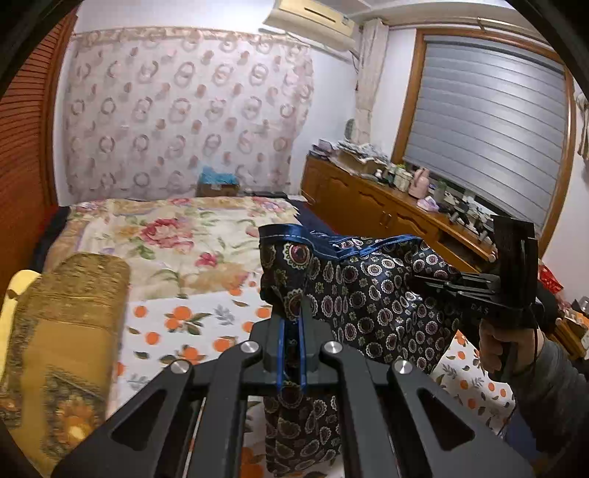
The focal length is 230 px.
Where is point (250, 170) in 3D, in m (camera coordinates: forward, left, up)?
(2.007, 0.388, 0.686)

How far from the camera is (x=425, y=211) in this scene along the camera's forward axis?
1.24 metres

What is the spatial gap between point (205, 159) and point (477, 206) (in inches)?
88.28

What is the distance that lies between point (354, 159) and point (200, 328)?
69.79 inches

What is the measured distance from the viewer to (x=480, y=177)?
1.17 m

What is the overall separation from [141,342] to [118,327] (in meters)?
0.04

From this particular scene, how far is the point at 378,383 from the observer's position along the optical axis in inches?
2.40

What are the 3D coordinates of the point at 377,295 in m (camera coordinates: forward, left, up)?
(0.204, -0.082, -0.050)

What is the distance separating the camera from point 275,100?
5.699ft

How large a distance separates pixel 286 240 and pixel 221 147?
1976mm

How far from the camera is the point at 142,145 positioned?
1.42 metres

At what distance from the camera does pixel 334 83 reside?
1864mm

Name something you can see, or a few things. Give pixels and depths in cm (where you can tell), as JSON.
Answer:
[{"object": "small navy garment", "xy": [371, 291], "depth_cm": 20.5}, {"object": "floral blanket", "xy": [166, 228], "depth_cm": 94.6}, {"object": "orange-print sheet", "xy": [191, 324], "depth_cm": 26.7}, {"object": "wooden dresser", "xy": [386, 217], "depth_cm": 147.5}, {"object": "yellow-brown bolster", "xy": [63, 331]}]

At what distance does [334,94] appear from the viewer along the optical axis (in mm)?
1942

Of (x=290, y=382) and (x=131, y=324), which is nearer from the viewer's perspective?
(x=290, y=382)

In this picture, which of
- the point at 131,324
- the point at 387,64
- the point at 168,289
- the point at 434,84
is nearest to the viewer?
the point at 131,324

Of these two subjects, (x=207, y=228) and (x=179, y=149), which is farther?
(x=179, y=149)

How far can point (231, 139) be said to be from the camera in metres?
1.79
